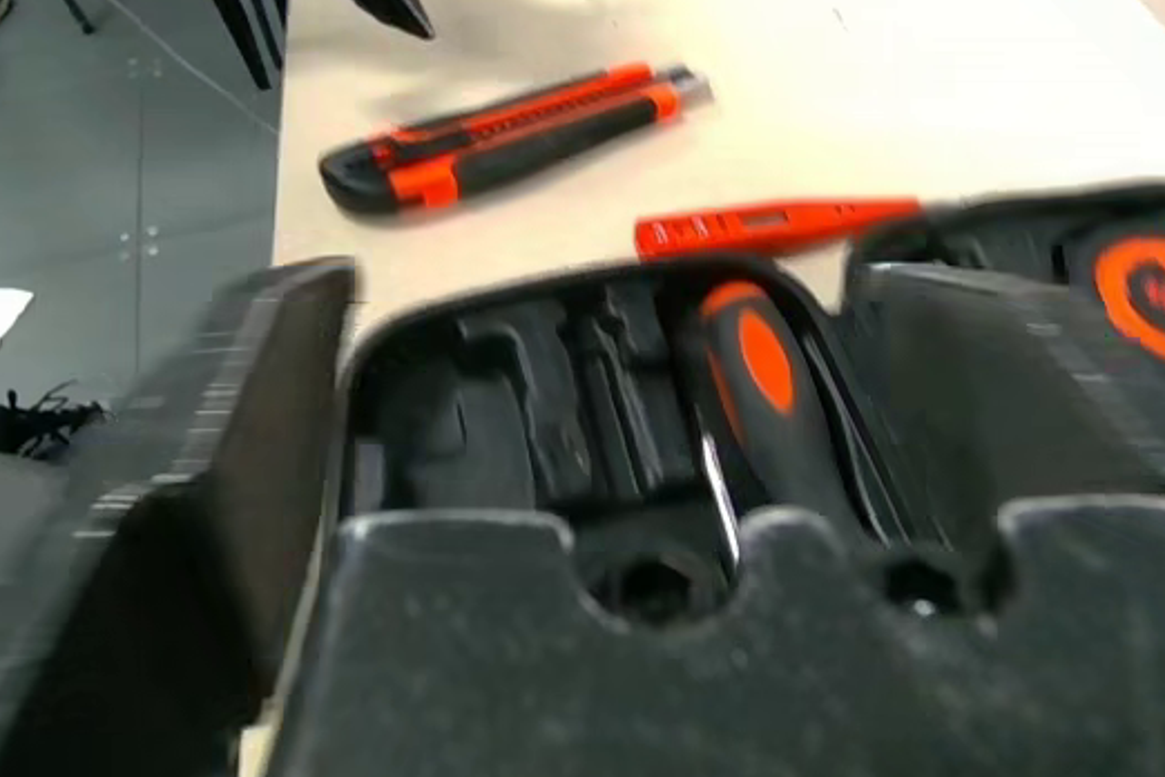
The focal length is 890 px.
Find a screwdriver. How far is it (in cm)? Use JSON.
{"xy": [764, 382], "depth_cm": 23.9}
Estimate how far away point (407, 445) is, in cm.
25.0
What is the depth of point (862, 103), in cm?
35.2
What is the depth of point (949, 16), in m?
0.390
